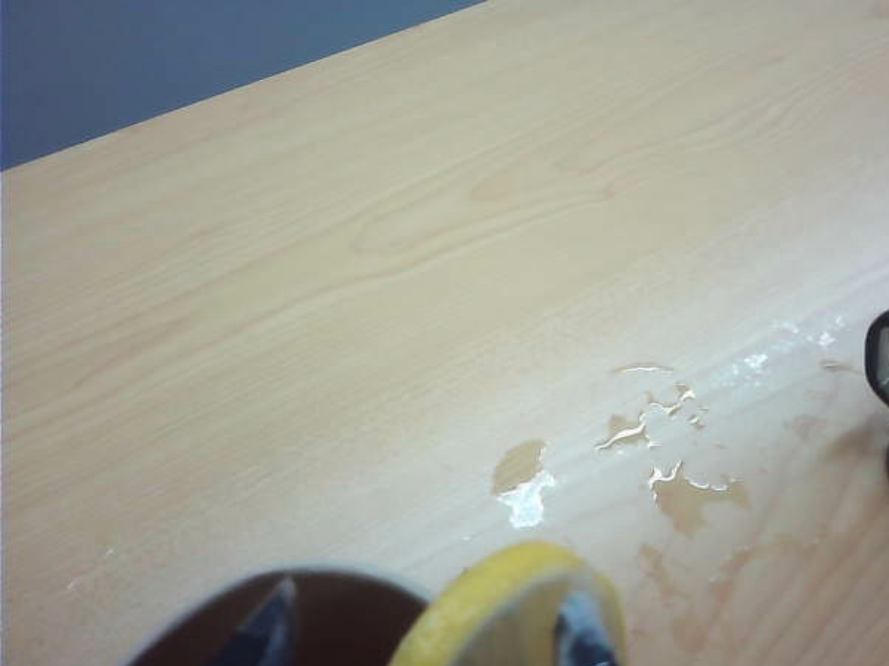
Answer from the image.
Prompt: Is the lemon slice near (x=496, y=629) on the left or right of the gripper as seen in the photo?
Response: right

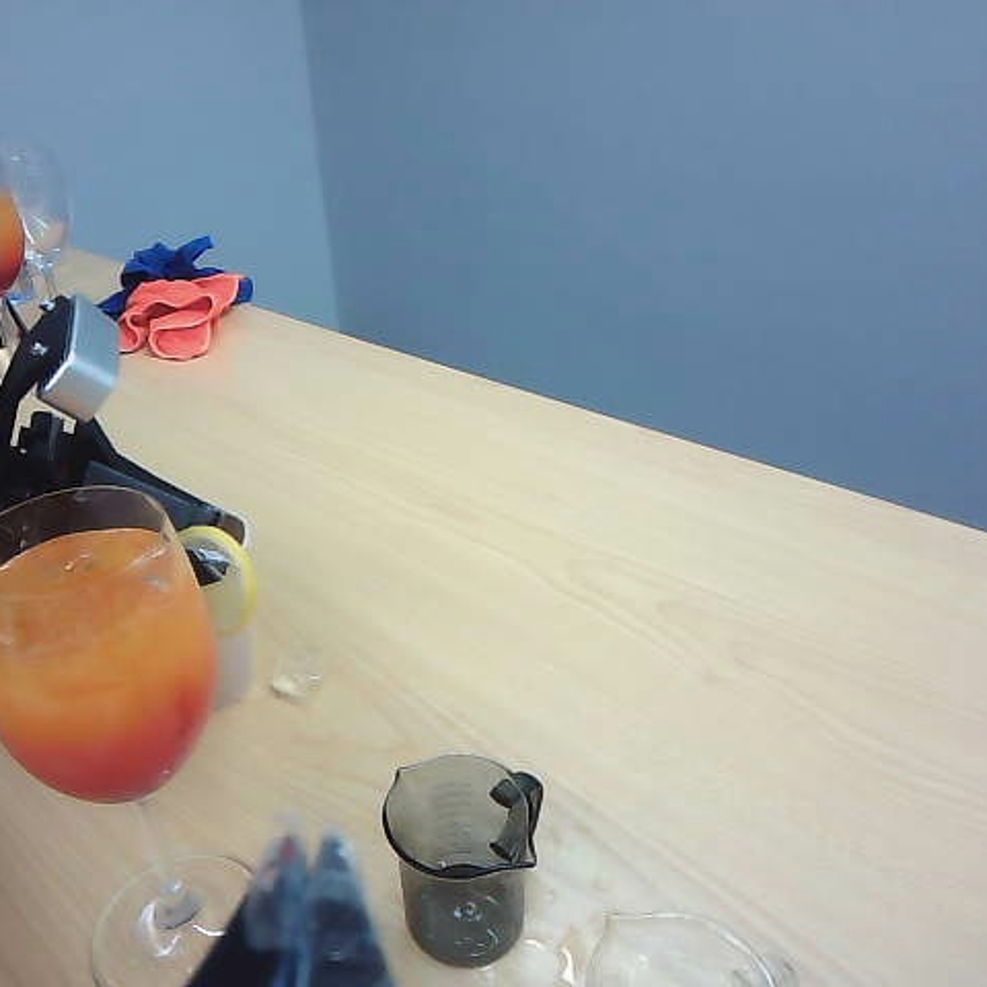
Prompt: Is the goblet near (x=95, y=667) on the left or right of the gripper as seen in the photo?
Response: left

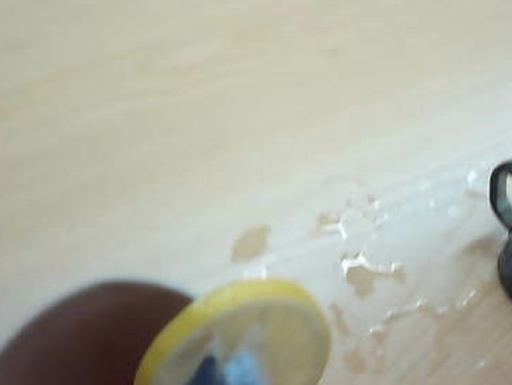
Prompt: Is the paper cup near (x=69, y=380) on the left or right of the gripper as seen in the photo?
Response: left

